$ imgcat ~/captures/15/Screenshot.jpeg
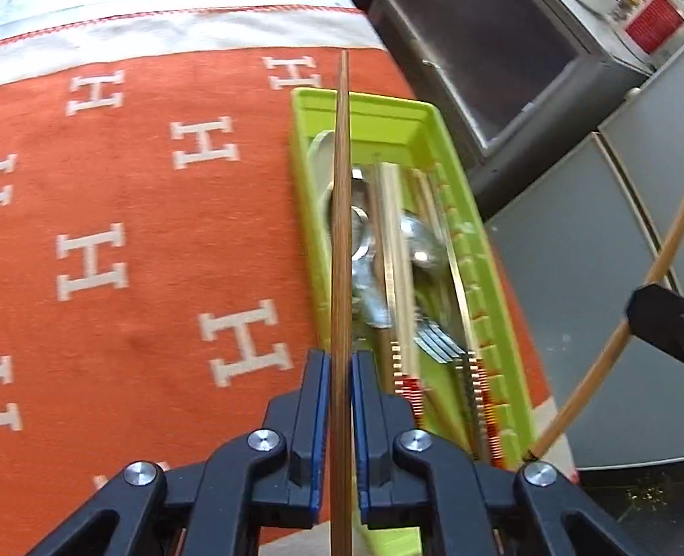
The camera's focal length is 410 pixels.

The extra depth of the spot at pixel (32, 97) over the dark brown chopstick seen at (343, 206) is 9.2 cm.
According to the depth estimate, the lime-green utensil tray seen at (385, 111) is 29.9 cm from the camera.
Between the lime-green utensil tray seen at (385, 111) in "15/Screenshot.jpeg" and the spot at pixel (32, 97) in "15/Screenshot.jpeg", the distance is 30.0 cm.
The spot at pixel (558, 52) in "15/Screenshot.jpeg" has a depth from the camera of 51.5 cm.
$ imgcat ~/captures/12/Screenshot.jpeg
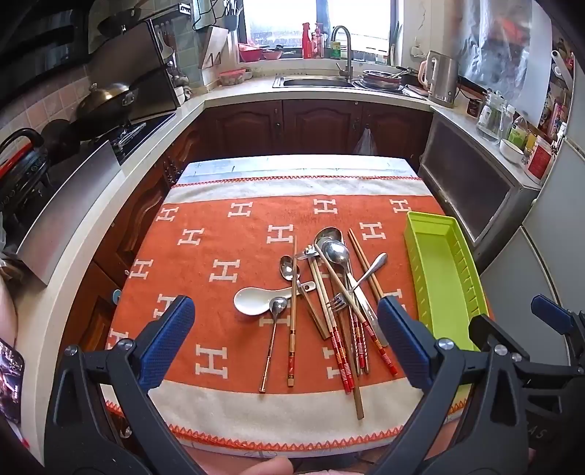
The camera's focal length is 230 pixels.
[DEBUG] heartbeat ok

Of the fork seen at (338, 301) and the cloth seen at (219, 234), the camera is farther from the cloth.
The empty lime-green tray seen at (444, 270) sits 33.3 cm from the camera.
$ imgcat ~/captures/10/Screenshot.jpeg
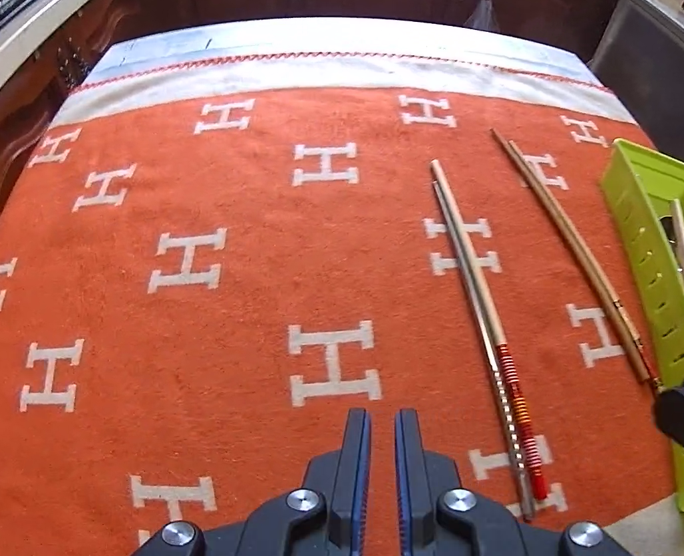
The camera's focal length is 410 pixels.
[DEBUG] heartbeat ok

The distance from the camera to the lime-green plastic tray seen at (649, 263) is 23.4 cm.
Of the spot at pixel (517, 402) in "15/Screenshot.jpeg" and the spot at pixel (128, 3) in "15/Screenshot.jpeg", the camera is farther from the spot at pixel (128, 3) in "15/Screenshot.jpeg".
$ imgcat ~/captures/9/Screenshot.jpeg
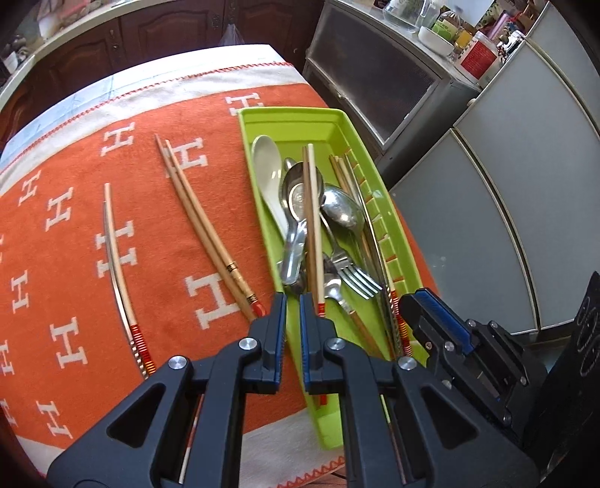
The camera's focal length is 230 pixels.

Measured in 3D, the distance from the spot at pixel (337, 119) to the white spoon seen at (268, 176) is 11.0 cm.
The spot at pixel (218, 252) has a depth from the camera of 18.6 cm.
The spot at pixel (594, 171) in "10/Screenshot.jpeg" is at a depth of 31.8 cm.
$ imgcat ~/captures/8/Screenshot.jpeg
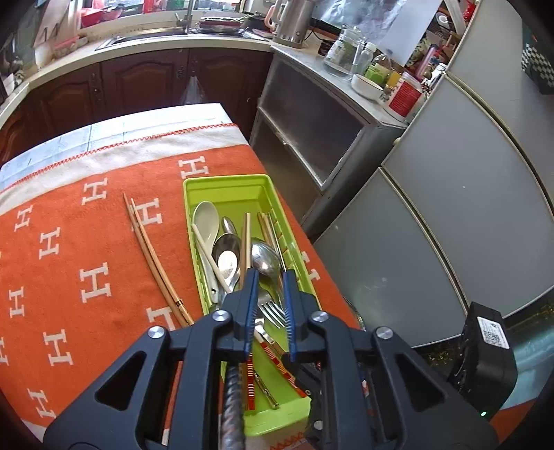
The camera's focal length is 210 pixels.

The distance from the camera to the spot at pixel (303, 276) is 23.1 cm.
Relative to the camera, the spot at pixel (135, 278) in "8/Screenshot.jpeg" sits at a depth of 21.0 cm.
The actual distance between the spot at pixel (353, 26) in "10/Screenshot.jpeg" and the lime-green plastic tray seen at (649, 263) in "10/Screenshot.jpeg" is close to 42.7 cm.
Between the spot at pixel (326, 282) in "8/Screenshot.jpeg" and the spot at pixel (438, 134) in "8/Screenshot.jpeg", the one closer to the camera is the spot at pixel (326, 282) in "8/Screenshot.jpeg".
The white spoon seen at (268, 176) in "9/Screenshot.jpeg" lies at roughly 21.5 cm from the camera.
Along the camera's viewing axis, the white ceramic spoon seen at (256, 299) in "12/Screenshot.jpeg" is 31.1 cm out.
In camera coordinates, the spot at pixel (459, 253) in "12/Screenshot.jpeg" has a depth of 33.1 cm.
